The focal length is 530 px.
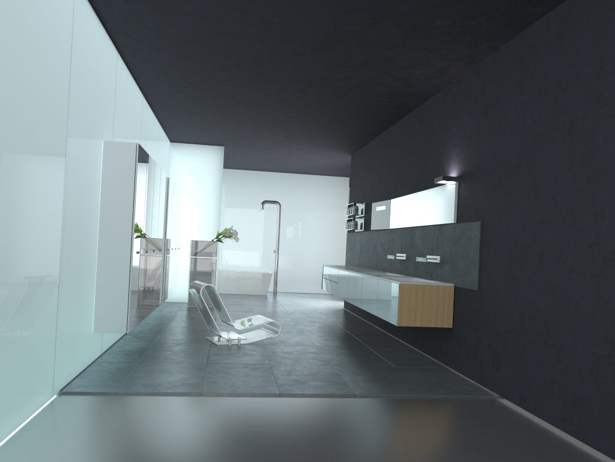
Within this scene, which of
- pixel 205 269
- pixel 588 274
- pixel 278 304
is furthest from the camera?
pixel 278 304

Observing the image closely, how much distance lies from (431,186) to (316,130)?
11.7 ft

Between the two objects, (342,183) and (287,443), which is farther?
(342,183)

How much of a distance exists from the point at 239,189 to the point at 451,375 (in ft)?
37.2

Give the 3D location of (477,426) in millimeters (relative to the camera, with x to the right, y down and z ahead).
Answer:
(1476, 1595, 4633)

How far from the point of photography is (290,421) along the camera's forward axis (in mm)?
4496

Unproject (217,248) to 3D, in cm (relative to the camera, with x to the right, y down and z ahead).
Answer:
(-215, 15, 1273)

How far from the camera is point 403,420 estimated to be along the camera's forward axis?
4.70 meters

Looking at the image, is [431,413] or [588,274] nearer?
[588,274]

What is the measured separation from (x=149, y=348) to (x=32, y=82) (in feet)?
13.6

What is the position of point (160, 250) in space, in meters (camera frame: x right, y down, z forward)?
(-2.41, 0.13, 8.69)

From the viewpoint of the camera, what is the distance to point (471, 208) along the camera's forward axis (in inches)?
254

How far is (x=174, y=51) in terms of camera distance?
21.5 ft

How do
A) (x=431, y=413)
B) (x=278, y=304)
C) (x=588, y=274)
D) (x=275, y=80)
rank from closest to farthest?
(x=588, y=274), (x=431, y=413), (x=275, y=80), (x=278, y=304)

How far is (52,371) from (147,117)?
5.52 metres

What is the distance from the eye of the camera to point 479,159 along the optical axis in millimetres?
6309

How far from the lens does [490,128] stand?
6067 millimetres

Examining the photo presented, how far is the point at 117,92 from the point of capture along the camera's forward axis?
22.2 feet

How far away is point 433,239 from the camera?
754cm

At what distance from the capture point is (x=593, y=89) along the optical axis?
435cm

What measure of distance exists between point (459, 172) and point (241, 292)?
31.8ft

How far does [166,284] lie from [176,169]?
12.4 ft

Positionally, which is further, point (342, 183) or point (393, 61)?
point (342, 183)
